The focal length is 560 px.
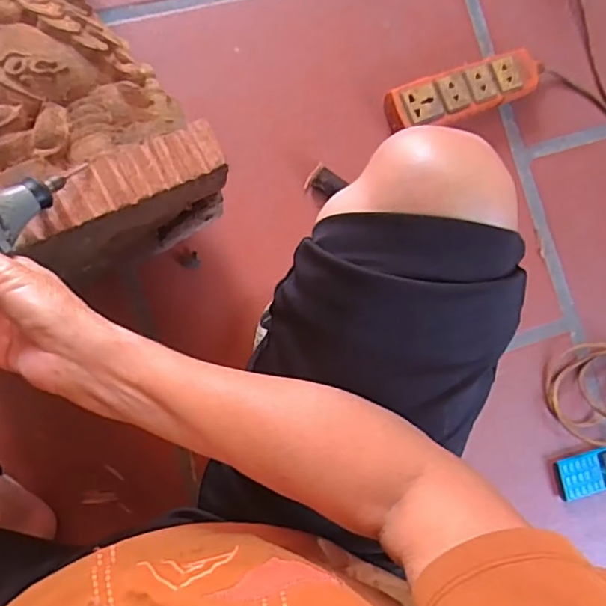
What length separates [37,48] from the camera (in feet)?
1.47

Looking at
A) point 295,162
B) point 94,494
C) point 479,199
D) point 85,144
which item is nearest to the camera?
point 479,199

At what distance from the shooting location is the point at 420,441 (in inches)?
12.91

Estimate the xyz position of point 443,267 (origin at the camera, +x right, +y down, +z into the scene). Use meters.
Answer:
(0.081, -0.021, 0.322)

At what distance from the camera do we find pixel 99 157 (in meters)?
0.44

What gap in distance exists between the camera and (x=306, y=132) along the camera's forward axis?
2.278 feet

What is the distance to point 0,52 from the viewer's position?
438 millimetres

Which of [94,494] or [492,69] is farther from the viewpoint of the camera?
[492,69]

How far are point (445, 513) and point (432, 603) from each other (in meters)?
0.05

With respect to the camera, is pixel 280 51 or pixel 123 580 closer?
pixel 123 580

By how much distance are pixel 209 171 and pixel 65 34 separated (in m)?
0.17

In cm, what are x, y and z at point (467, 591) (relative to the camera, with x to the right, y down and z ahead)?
(7.0, 12.4, 23.9)

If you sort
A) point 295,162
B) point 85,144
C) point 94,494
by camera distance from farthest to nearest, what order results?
point 295,162, point 94,494, point 85,144

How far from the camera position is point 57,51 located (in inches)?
17.96

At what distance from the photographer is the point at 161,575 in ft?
1.01

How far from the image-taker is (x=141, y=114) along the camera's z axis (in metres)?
0.49

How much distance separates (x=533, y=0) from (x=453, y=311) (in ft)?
2.12

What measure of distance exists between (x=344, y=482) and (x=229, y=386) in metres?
0.09

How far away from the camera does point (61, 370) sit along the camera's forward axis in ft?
1.10

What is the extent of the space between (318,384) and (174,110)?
31.8 centimetres

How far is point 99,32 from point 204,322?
0.33m

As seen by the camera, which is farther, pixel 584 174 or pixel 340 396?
pixel 584 174

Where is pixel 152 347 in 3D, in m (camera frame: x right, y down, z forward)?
(-0.094, 0.028, 0.346)
